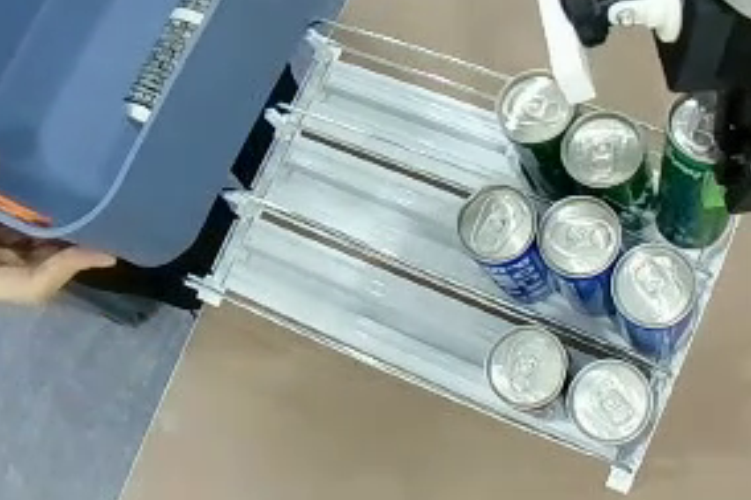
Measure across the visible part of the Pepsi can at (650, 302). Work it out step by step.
Physical size ≈ 4.6 cm
Edge pixels: (617, 302), (694, 302)
Size in the image = 694 − 617 = 77 px
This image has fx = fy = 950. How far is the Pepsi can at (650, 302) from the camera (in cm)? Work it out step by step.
Distance = focal length × physical size ÷ size in the image = 950 × 4.6 ÷ 77 = 56.8 cm
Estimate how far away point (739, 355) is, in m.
0.67
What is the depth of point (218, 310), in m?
0.77
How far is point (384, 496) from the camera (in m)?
0.71
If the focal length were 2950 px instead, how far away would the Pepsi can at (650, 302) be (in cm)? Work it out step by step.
Distance = focal length × physical size ÷ size in the image = 2950 × 4.6 ÷ 77 = 176.2 cm
